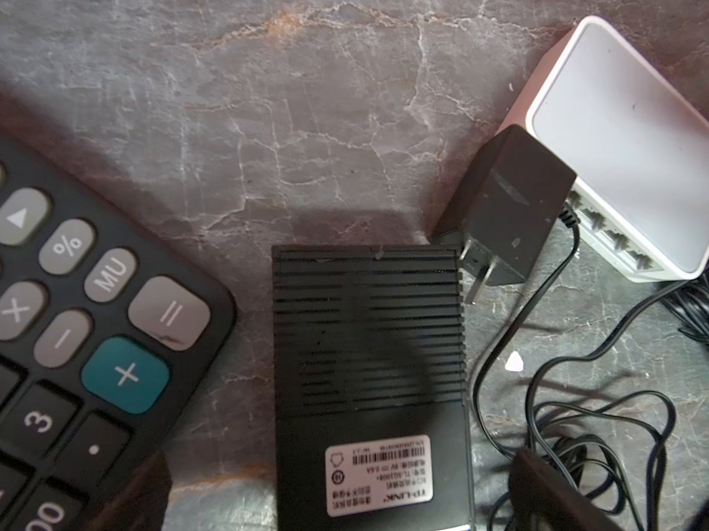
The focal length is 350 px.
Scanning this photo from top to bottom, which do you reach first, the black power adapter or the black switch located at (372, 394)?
the black power adapter

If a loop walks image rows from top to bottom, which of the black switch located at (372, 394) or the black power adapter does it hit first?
the black power adapter

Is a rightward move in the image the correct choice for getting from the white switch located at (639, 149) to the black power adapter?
no

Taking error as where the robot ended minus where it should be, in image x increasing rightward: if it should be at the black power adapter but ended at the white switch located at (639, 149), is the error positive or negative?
positive

